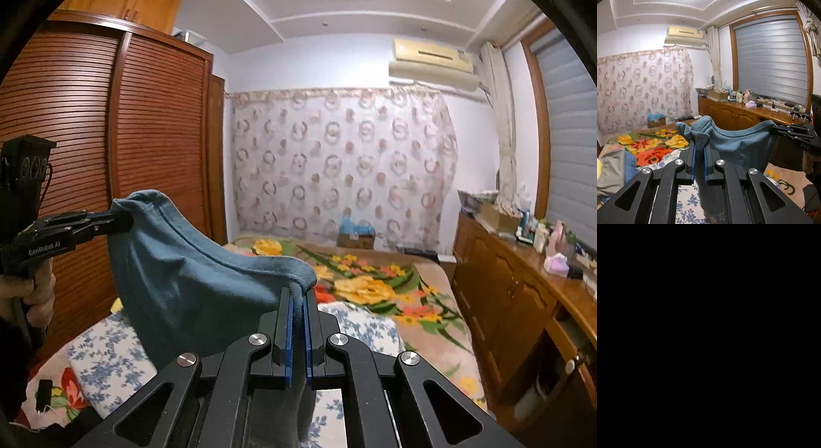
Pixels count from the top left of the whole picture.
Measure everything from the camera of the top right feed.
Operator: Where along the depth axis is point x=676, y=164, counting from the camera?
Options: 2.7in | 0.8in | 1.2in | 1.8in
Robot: 2.7in
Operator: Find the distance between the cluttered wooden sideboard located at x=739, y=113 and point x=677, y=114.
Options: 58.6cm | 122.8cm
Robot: 122.8cm
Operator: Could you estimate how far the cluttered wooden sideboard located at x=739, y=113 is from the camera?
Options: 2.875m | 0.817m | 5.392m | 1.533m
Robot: 1.533m
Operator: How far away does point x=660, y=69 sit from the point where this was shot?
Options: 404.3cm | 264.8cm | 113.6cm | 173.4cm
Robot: 173.4cm
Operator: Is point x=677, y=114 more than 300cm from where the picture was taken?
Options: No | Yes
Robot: No
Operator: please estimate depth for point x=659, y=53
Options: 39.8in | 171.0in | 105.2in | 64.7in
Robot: 64.7in
